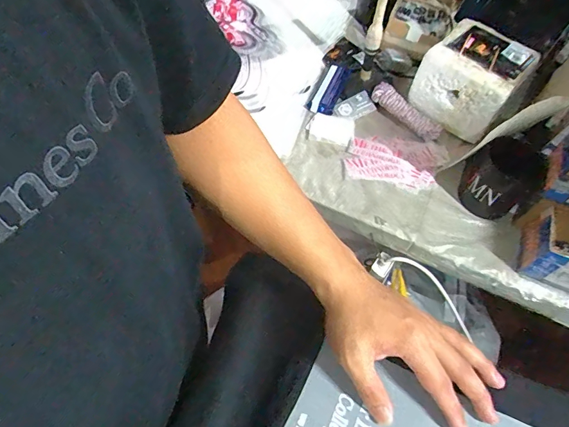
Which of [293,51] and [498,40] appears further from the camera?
[293,51]

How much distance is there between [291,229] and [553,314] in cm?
44.5

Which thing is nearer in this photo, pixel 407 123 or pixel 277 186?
pixel 277 186

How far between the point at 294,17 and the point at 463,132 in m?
0.429

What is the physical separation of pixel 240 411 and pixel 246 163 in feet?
0.684

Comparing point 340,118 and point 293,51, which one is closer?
point 340,118

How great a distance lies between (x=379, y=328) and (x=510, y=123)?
1.173 ft

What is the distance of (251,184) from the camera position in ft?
1.151

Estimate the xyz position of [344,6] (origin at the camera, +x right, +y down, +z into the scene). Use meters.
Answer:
(0.131, -0.453, 0.899)

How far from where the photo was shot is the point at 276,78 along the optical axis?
0.769m

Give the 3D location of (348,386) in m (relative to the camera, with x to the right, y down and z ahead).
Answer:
(0.055, 0.150, 0.356)

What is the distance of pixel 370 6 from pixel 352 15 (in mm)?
49

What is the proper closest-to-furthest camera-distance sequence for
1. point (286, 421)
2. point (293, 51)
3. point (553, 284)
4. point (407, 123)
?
1. point (286, 421)
2. point (553, 284)
3. point (407, 123)
4. point (293, 51)

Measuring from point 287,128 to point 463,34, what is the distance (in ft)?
1.066

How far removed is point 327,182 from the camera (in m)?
0.640

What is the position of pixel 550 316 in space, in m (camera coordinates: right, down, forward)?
(0.375, 0.145, 0.578)

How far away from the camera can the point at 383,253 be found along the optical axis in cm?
64.4

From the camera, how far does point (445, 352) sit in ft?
1.147

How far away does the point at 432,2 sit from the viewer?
31.23 inches

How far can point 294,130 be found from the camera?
2.343ft

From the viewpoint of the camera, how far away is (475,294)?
0.762m

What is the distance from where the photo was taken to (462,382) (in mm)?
345

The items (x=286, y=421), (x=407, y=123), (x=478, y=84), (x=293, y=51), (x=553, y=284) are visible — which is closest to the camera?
(x=286, y=421)
